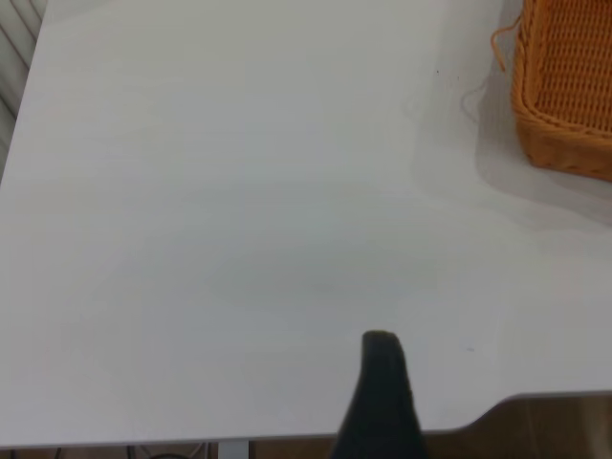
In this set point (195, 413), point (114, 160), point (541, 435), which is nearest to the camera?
point (195, 413)

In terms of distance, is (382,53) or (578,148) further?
(382,53)

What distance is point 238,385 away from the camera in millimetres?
461

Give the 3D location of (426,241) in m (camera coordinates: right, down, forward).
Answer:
(0.101, 0.004, 0.519)

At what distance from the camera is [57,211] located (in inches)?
21.25

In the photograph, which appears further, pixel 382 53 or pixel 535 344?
pixel 382 53

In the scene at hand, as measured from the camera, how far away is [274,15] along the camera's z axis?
650 millimetres

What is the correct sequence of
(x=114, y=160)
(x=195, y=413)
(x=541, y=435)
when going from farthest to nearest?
(x=541, y=435) → (x=114, y=160) → (x=195, y=413)

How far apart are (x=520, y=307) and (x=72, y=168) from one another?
0.425 metres

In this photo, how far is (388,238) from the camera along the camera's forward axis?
0.521 metres

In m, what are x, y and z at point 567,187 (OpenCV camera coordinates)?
(0.234, -0.045, 0.542)

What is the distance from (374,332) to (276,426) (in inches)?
4.17

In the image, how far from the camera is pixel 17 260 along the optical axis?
20.37 inches

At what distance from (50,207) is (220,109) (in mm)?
186

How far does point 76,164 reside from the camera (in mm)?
563

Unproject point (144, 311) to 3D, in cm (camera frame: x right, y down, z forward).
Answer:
(-14.1, 6.3, 49.4)

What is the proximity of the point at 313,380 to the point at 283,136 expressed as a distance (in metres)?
0.243

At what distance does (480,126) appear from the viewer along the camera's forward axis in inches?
22.68

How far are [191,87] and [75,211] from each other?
17.3 cm

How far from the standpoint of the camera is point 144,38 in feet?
2.090

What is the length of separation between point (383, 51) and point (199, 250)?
0.961 ft

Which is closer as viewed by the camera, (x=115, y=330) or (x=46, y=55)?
(x=115, y=330)

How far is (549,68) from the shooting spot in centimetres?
58.2
